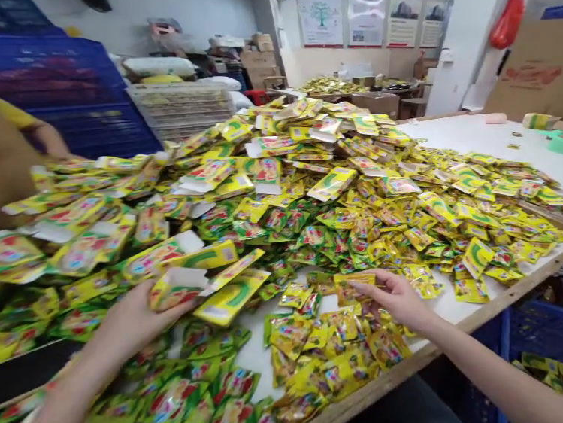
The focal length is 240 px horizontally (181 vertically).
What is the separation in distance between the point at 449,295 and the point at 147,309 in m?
0.49

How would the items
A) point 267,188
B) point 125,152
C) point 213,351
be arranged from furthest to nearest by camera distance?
point 125,152 → point 267,188 → point 213,351

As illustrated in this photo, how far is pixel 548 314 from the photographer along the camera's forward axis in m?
0.55

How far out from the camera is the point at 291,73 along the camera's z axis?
3.78 m

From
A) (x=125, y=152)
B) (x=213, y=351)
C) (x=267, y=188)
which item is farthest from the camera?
(x=125, y=152)

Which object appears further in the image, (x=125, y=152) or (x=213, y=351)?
(x=125, y=152)

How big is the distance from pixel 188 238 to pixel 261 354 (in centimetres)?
28.0

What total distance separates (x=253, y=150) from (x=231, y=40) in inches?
179.54

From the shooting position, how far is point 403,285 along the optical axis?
319mm

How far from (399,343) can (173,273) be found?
0.36 m

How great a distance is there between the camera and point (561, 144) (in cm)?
78.8

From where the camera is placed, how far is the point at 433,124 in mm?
1214

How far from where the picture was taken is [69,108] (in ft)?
5.23

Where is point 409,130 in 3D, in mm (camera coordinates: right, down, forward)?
(742, -626, 1207)

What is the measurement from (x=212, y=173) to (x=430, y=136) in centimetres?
122.1

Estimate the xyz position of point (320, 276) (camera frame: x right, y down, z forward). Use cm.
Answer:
(8.0, 16.5, 47.8)

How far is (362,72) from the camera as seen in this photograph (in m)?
3.44

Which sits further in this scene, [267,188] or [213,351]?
[267,188]

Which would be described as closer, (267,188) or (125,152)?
(267,188)

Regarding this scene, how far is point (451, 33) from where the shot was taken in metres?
1.19

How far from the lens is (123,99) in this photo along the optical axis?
1658 mm

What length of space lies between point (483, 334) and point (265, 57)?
4.93 meters

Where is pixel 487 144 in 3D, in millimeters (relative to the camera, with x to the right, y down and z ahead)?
(1099, -470, 1015)
